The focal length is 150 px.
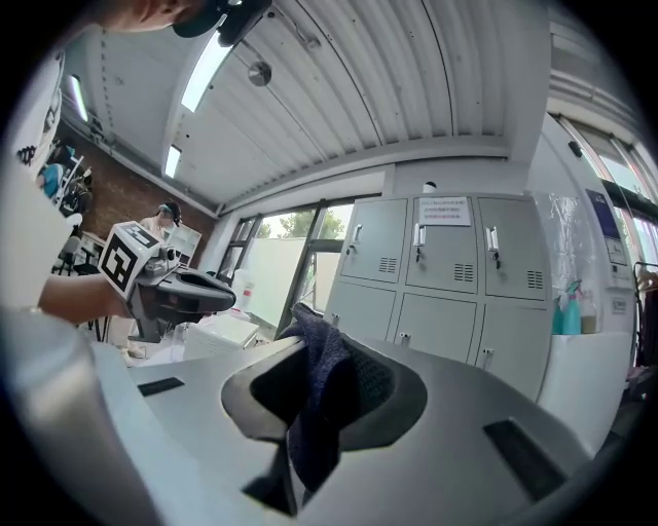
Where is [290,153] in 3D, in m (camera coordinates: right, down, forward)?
(-0.527, -1.437, 1.815)

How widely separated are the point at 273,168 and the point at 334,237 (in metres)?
1.50

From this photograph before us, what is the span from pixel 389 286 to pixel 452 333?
0.30 meters

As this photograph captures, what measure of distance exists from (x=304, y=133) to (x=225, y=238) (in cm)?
302.5

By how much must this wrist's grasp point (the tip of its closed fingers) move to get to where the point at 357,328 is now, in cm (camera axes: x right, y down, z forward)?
(12.1, 22.8, 50.0)

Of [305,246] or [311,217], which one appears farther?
[311,217]

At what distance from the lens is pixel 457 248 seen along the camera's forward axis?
0.51 meters

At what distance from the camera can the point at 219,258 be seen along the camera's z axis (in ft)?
10.58

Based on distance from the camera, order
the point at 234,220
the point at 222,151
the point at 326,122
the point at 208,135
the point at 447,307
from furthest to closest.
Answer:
the point at 234,220
the point at 222,151
the point at 208,135
the point at 326,122
the point at 447,307

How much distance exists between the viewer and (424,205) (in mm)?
639

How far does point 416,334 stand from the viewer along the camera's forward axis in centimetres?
48.6

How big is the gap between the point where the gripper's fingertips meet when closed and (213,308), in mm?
165

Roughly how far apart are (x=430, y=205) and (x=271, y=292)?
216.6 centimetres

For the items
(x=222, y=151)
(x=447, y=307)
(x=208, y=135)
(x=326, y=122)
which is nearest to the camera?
(x=447, y=307)

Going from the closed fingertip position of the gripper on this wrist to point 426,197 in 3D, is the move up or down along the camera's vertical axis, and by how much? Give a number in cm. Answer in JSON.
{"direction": "up", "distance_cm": 35.4}

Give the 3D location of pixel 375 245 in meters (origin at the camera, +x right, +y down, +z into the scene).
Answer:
(0.214, -0.072, 0.703)

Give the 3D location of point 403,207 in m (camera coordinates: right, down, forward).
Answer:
(0.361, -0.261, 0.696)

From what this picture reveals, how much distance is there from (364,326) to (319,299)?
1.21 m

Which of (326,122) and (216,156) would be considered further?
(216,156)

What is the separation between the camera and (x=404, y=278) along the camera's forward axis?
1.916 ft

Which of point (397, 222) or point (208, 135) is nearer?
point (397, 222)

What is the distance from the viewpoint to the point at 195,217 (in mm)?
3269

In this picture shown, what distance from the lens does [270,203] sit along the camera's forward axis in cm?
261.0

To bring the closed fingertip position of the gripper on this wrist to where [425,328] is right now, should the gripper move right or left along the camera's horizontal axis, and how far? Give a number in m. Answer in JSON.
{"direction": "right", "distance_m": 0.348}

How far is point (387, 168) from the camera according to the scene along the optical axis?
4.647 ft

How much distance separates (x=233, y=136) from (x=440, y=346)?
2876mm

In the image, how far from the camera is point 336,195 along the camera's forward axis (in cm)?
199.9
